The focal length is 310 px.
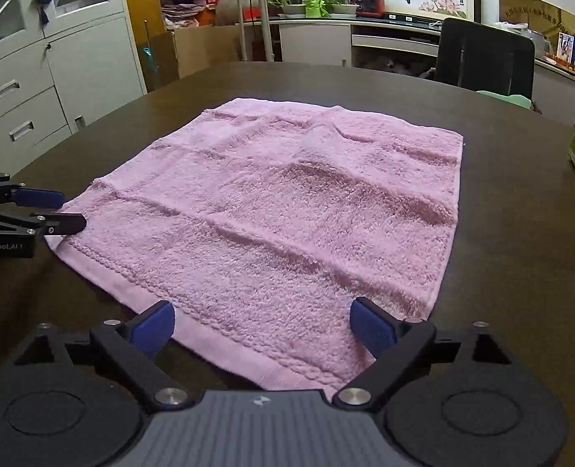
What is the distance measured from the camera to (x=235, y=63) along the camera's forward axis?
2.274ft

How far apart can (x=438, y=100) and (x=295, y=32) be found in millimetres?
1368

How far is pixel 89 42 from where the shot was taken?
870mm

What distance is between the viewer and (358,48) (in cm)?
142.8

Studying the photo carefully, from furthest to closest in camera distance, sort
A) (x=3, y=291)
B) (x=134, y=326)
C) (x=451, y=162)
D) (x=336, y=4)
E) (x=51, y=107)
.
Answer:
(x=336, y=4) > (x=51, y=107) > (x=451, y=162) > (x=3, y=291) > (x=134, y=326)

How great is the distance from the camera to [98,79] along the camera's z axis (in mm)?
983

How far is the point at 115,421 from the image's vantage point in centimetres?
4.3

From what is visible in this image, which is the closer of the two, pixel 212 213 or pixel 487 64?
pixel 212 213

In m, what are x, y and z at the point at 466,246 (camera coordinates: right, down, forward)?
(0.126, 0.009, 0.191)

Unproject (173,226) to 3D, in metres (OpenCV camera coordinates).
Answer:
(-0.082, -0.005, 0.212)

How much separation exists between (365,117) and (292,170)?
0.497 ft

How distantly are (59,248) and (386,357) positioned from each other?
25.5 cm

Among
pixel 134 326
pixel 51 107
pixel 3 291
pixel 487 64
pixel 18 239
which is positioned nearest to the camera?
pixel 134 326

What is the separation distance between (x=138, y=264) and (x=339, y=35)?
162.3 centimetres

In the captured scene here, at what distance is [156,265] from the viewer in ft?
0.609

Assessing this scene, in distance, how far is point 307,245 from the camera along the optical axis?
0.192 m

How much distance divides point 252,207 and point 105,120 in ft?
1.378

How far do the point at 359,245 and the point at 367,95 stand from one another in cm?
34.0

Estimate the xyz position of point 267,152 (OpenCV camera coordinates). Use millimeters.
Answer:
(-18, -75, 281)

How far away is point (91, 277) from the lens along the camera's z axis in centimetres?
18.3

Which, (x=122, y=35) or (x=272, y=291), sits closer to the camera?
(x=272, y=291)

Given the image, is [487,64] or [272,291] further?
[487,64]

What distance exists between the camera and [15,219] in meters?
0.147
